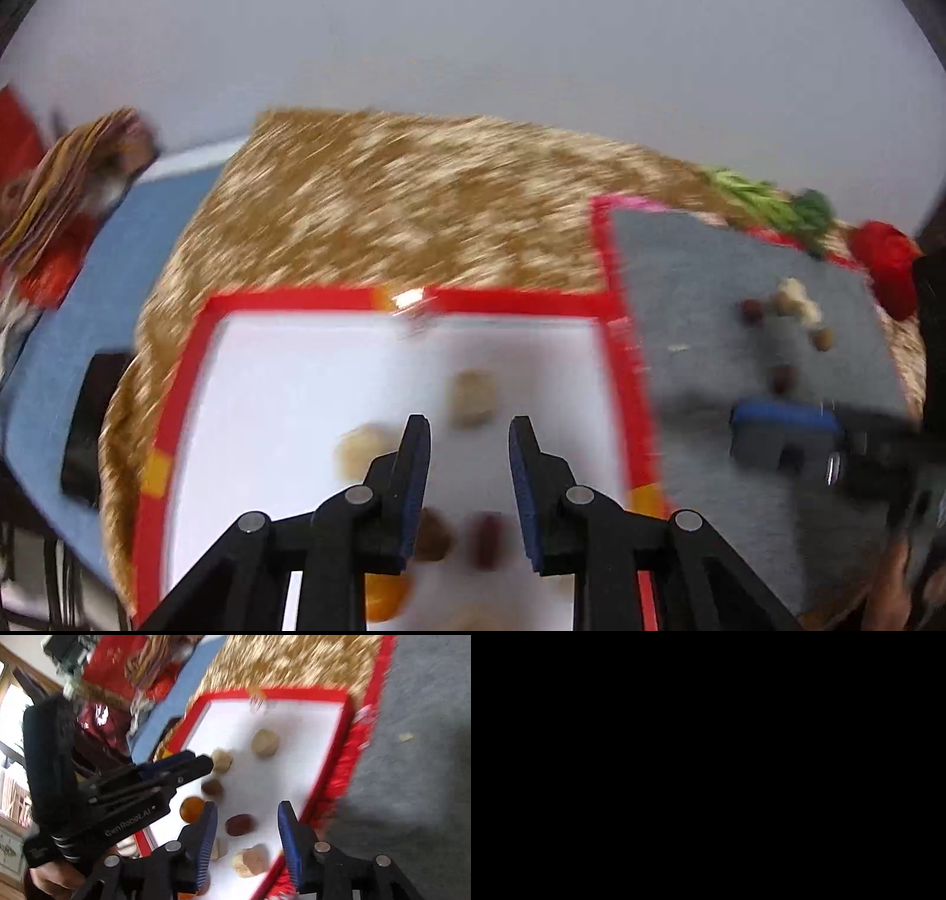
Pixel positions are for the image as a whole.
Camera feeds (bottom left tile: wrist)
how wide the dark red date near 239,824 is? (Unit: centimetres) Format: JSON
Answer: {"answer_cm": 2.0}
The dark red date near 239,824 — depth? (Unit: centimetres) Format: JSON
Answer: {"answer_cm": 18.7}
